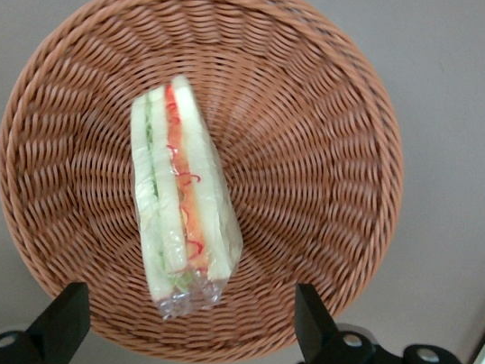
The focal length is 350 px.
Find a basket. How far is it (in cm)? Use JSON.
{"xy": [326, 136], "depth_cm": 28.5}
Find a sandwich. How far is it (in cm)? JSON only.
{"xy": [182, 200], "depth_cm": 20.4}
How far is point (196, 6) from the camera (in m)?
0.231
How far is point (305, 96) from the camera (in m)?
0.279
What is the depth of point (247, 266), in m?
0.310
